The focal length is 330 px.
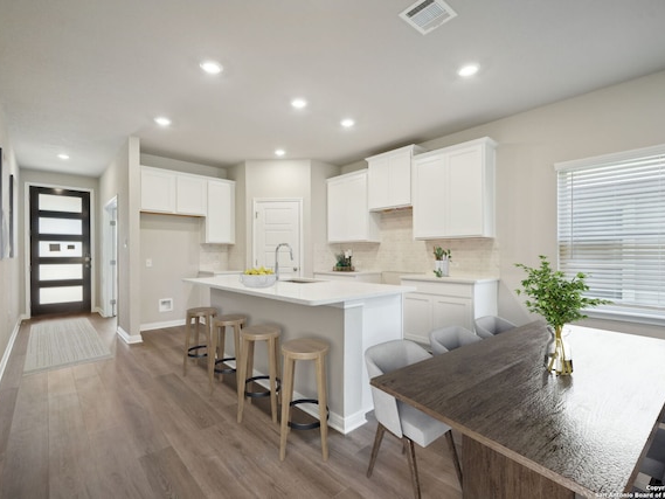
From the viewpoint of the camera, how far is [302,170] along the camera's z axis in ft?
17.8

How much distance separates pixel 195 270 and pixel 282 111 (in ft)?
10.9

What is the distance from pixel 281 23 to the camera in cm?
222

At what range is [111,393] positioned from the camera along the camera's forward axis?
2.79m

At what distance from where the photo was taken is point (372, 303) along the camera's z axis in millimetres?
2485

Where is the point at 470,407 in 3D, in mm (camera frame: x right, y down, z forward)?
(466, 537, 1139)

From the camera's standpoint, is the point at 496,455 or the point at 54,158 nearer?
the point at 496,455

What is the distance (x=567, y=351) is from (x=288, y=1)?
2412mm

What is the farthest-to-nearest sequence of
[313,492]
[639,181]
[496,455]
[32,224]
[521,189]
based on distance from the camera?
[32,224] → [521,189] → [639,181] → [313,492] → [496,455]

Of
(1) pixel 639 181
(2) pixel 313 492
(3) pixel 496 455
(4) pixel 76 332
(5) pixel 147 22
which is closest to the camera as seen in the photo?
(3) pixel 496 455

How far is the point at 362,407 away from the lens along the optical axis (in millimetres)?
2392

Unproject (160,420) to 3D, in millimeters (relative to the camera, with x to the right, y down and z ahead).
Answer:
(-1255, 1243, 2359)

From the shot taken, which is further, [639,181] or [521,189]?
[521,189]

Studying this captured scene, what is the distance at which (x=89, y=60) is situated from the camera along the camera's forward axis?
2564 mm

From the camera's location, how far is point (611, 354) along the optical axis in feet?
5.66

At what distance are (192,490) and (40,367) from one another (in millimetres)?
2903

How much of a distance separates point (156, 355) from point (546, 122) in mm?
5009

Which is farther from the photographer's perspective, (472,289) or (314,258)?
(314,258)

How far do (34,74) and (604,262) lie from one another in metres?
5.42

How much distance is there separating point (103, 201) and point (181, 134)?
3.03 meters

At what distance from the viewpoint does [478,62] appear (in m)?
2.72

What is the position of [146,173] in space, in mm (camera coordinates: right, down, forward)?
(-2733, -1112, 4746)

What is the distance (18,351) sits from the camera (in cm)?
391
